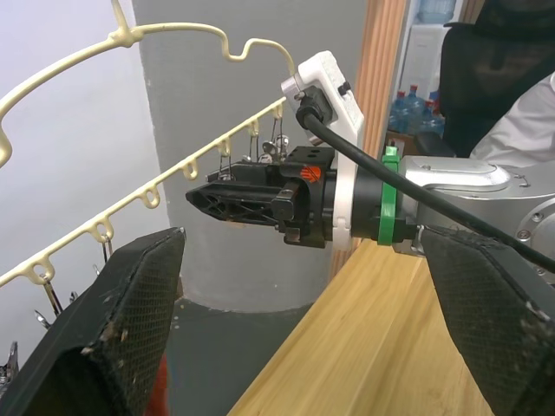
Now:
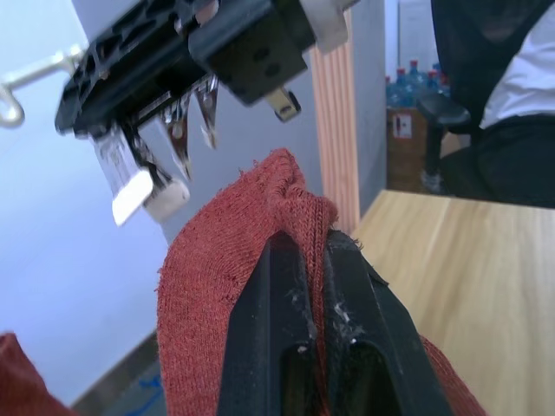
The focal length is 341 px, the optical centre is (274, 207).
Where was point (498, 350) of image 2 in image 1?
[450, 359]
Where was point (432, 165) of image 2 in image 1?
hidden
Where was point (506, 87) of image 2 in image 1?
[492, 140]
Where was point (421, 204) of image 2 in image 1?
hidden
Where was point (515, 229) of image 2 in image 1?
hidden
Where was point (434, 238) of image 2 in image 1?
[415, 267]
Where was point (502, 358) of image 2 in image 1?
[452, 364]
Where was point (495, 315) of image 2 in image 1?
hidden
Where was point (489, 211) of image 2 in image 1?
hidden
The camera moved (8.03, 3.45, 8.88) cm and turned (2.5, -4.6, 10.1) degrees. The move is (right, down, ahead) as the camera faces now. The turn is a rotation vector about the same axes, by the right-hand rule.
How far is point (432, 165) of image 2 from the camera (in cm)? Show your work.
Match in image 1: hidden, so can't triangulate
Depth by eye ≈ 97.4 cm
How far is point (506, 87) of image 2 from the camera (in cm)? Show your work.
Match in image 1: (492, 140)
Lens distortion: small
With the camera's turn undone = (492, 140) rotated by (-2.5, 4.6, -10.1) degrees = (515, 111)
Disparity in y = 111 − 87 = 24 px
Pixels from centre = 111 − 207 = -96 px
Depth = (focal length × move down − pixels from centre × move ahead) ÷ disparity = (341 × 3.45 − (-96) × 8.88) ÷ 24 = (1176.45 − (-852.48)) ÷ 24 = 2028.93 ÷ 24 = 84.5 cm
